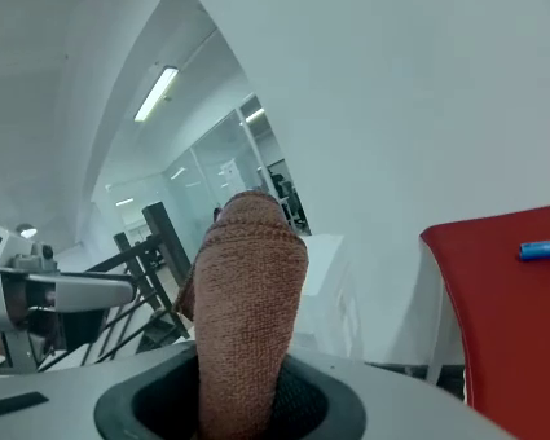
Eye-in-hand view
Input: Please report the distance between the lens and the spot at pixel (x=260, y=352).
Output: About 63 mm.
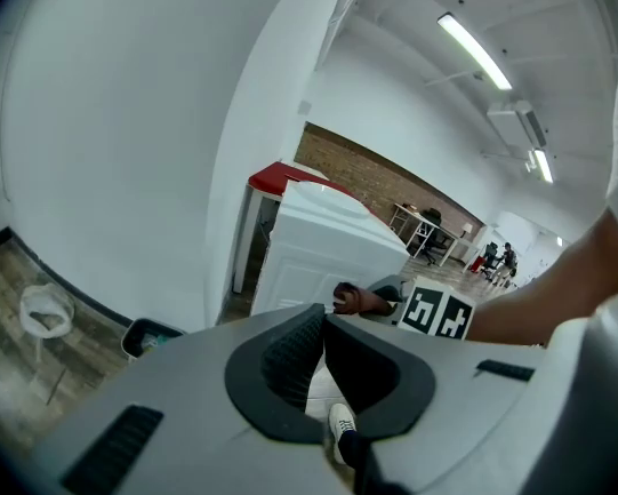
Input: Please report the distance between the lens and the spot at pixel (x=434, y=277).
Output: About 2483 mm.
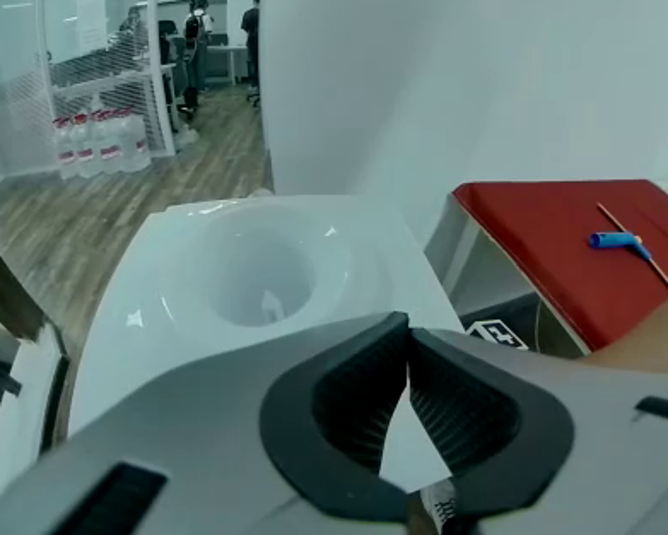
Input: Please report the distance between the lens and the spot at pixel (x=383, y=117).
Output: About 381 mm.
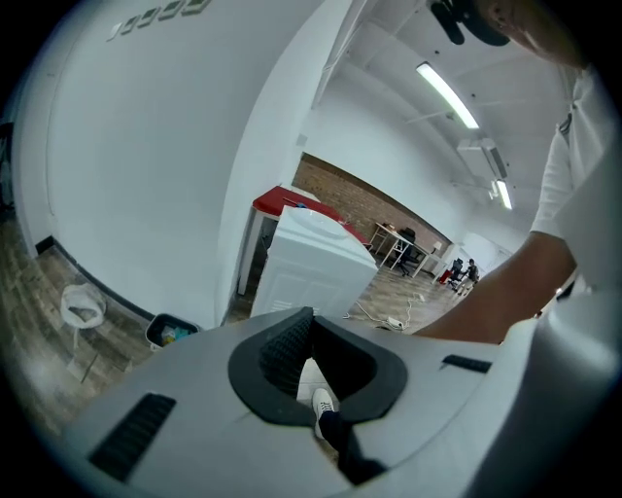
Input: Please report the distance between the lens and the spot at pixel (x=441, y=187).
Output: About 2847 mm.
